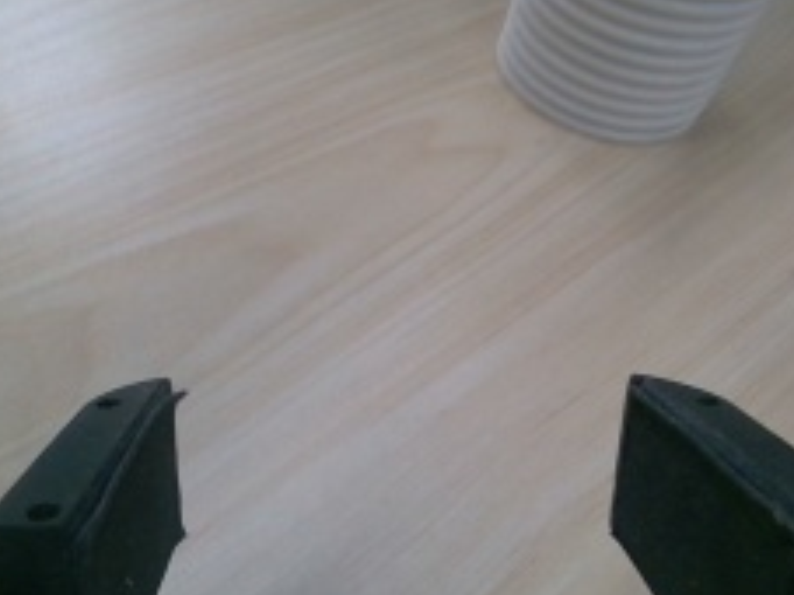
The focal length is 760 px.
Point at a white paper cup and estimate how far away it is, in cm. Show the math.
Position in the image: (627, 29)
Endpoints: (501, 52), (736, 52)
Size in pixels = 736 - 501 = 235 px
Actual size ≈ 7.0 cm
Depth = focal length × actual size / size in pixels = 760 × 7.0 / 235 = 22.6 cm
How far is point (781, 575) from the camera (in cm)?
6.8
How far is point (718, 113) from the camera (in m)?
0.260
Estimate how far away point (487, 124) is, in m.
0.241
